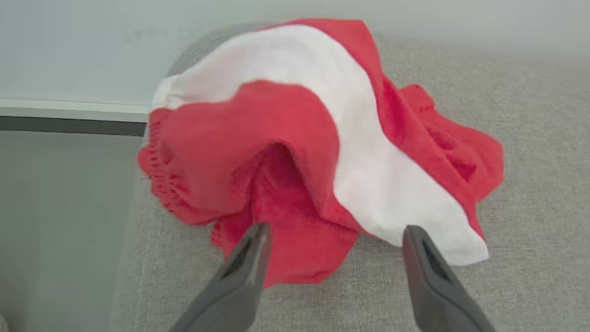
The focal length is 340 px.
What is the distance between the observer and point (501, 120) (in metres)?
0.235

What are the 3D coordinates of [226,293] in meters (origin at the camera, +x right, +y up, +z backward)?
(-0.017, -0.031, -0.080)

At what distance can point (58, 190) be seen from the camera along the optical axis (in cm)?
56.6

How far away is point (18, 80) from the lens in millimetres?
520

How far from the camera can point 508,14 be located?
38.5 cm

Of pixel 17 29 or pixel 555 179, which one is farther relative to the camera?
pixel 17 29

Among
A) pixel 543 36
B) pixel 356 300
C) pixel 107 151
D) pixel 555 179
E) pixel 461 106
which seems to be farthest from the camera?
pixel 107 151

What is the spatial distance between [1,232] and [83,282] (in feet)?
0.478

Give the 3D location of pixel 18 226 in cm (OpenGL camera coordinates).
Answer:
(-40.7, -9.1, -52.8)

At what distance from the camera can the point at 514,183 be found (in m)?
0.201

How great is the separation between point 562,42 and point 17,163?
81.7 cm

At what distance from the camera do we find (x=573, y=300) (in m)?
0.158

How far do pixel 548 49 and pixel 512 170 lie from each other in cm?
31.7

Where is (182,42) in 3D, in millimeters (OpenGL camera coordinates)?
(-138, 150, -458)

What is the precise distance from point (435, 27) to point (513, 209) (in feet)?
0.967

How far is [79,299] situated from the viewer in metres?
0.478

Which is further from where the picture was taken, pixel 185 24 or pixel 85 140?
pixel 85 140

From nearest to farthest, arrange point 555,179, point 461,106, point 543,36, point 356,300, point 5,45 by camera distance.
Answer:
point 356,300, point 555,179, point 461,106, point 543,36, point 5,45

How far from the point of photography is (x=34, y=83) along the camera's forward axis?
52.4 cm

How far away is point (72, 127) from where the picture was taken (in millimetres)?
588

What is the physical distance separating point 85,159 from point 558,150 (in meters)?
0.654

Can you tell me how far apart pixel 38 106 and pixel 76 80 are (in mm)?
94

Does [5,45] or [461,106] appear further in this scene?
[5,45]
